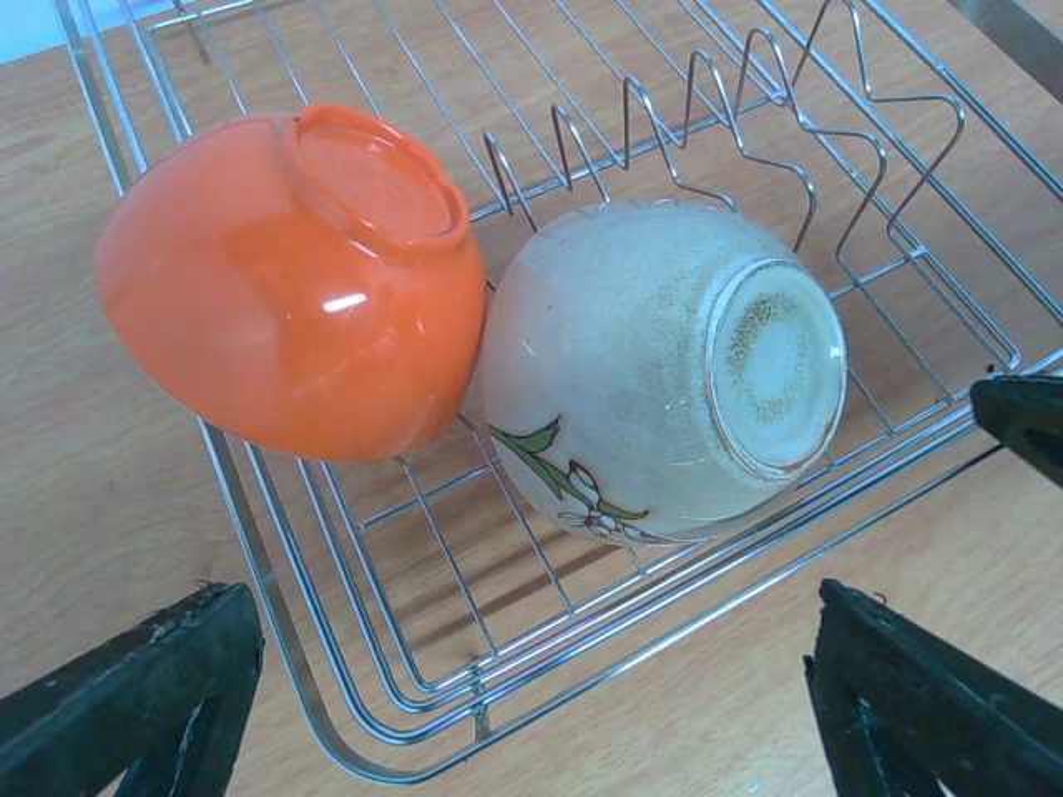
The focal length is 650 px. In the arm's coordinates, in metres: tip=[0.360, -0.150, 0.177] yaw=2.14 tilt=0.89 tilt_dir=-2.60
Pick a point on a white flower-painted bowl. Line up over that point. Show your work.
White flower-painted bowl: pixel (661, 361)
Spot straight below the gripper: (516, 668)
Gap right in the picture: about 0.034 m
Gap up in the picture: about 0.067 m
Picture right, in the arm's axes = (cos(yaw), sin(yaw)) = (cos(2.14), sin(2.14)) = (-0.539, 0.842)
Picture up, in the arm's axes = (-sin(yaw), cos(yaw)) = (-0.842, -0.539)
Move = gap right * picture right + gap up * picture up = 0.034 * (-0.539, 0.842) + 0.067 * (-0.842, -0.539) = (-0.075, -0.007) m
Target = tip + move = (0.360, -0.150) + (-0.075, -0.007) = (0.285, -0.157) m
Length of the move = sqrt((-0.075)^2 + (-0.007)^2) = 0.075 m
Lined up already (within 0.02 m)? 0.075 >= 0.02, so no
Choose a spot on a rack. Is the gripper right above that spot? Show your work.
Rack: pixel (422, 656)
Spot straight below the gripper: (516, 668)
Gap right in the picture: about -0.036 m
Gap up in the picture: about 0.004 m
Picture right, in the arm's axes = (cos(yaw), sin(yaw)) = (cos(2.14), sin(2.14)) = (-0.539, 0.842)
Picture up, in the arm's axes = (-sin(yaw), cos(yaw)) = (-0.842, -0.539)
Move = gap right * picture right + gap up * picture up = -0.036 * (-0.539, 0.842) + 0.004 * (-0.842, -0.539) = (0.016, -0.032) m
Target = tip + move = (0.360, -0.150) + (0.016, -0.032) = (0.376, -0.182) m
Length of the move = sqrt(0.016^2 + (-0.032)^2) = 0.036 m
Lined up (within 0.02 m)? 0.036 >= 0.02, so no
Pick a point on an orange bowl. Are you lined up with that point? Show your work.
Orange bowl: pixel (289, 266)
Spot straight below the gripper: (516, 668)
Gap right in the picture: about -0.060 m
Gap up in the picture: about 0.087 m
Picture right, in the arm's axes = (cos(yaw), sin(yaw)) = (cos(2.14), sin(2.14)) = (-0.539, 0.842)
Picture up, in the arm's axes = (-sin(yaw), cos(yaw)) = (-0.842, -0.539)
Move = gap right * picture right + gap up * picture up = -0.060 * (-0.539, 0.842) + 0.087 * (-0.842, -0.539) = (-0.041, -0.097) m
Target = tip + move = (0.360, -0.150) + (-0.041, -0.097) = (0.319, -0.247) m
Length of the move = sqrt((-0.041)^2 + (-0.097)^2) = 0.105 m
Lined up (within 0.02 m)? 0.105 >= 0.02, so no
